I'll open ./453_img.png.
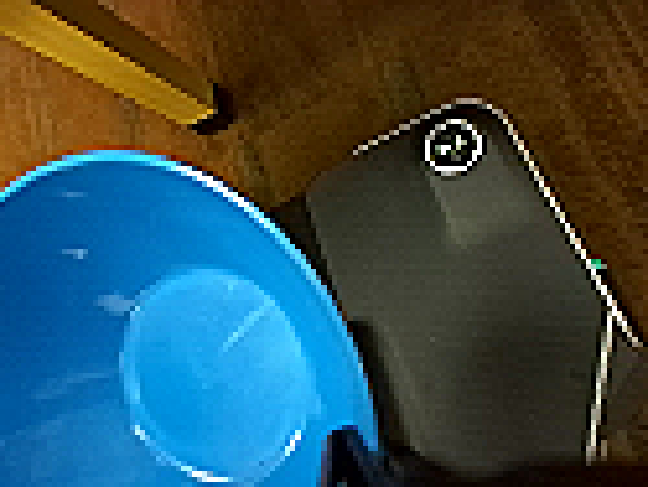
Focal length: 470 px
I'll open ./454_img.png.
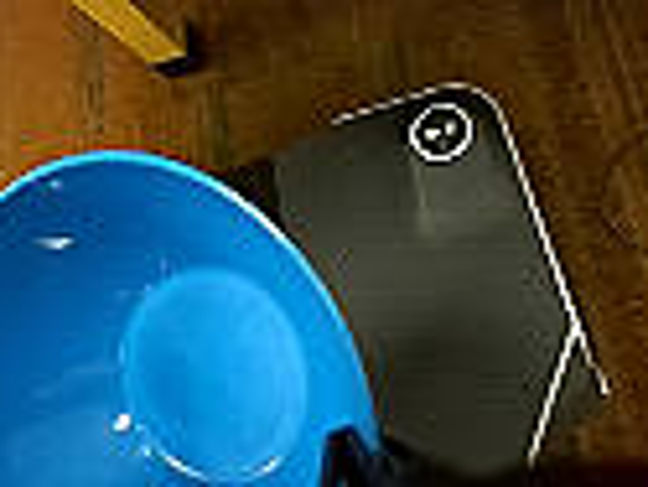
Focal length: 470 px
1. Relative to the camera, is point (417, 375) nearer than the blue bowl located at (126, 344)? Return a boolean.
false
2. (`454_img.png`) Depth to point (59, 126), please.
Looking through the camera, point (59, 126) is about 966 millimeters away.
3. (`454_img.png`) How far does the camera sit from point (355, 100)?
The camera sees point (355, 100) at a depth of 775 millimeters.
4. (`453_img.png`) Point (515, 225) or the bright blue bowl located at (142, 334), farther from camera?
Of point (515, 225) and the bright blue bowl located at (142, 334), the more distant from the viewpoint is point (515, 225).
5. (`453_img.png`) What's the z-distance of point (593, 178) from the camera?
The depth at point (593, 178) is 677 millimeters.
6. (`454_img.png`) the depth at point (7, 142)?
The depth at point (7, 142) is 1008 millimeters.
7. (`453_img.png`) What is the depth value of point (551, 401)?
Point (551, 401) sits 391 millimeters from the camera.
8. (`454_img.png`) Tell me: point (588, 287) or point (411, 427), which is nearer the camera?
Of point (588, 287) and point (411, 427), the lower depth value goes to point (411, 427).
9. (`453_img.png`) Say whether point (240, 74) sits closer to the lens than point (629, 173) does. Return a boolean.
false
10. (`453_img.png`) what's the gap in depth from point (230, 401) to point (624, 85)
Taking point (230, 401) as the reference, point (624, 85) is farther away by 484 millimeters.
